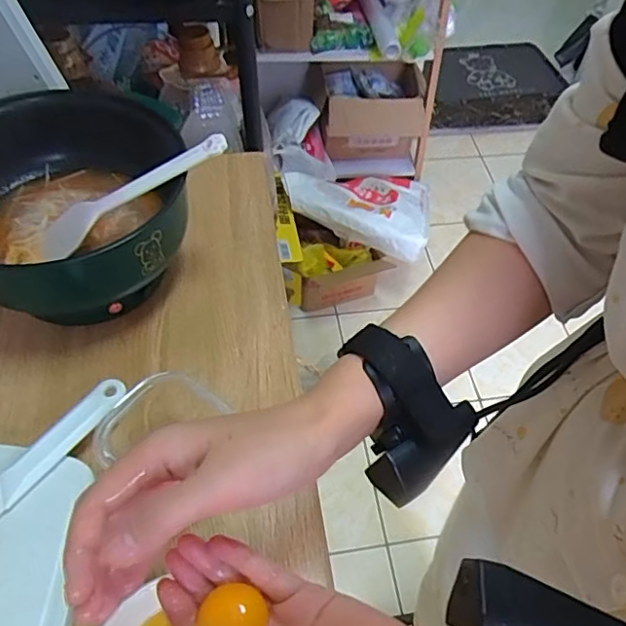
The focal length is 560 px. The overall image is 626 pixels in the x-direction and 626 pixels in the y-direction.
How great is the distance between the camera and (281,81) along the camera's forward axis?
156.9cm

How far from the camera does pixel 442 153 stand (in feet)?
5.933

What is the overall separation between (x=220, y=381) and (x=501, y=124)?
1715 millimetres

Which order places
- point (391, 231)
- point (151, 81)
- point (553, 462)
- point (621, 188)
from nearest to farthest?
point (621, 188) → point (553, 462) → point (151, 81) → point (391, 231)

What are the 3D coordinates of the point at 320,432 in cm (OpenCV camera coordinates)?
(0.4, 5.9, 27.3)

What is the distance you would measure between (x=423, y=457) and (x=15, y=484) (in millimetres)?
306

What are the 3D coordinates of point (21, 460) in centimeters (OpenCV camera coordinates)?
(-21.9, 11.2, 42.9)

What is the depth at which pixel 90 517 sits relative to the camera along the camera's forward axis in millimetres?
251

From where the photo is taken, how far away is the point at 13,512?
1.340 ft

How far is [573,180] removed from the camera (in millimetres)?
295

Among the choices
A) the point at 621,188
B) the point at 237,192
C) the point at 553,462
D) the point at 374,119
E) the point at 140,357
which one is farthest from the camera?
the point at 374,119

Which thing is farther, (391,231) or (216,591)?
(391,231)

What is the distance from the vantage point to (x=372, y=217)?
4.331ft

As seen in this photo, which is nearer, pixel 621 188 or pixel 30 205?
pixel 621 188

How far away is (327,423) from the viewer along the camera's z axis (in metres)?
0.276

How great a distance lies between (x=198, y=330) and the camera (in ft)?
1.764

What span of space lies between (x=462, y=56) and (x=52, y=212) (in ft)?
6.648

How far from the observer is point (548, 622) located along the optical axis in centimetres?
21.5

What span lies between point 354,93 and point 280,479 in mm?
1528

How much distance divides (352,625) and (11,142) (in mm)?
509

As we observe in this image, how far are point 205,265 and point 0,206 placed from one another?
19.4cm

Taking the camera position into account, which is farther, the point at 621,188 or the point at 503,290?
the point at 503,290

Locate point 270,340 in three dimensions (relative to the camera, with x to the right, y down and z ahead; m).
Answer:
(-0.040, 0.027, 0.536)
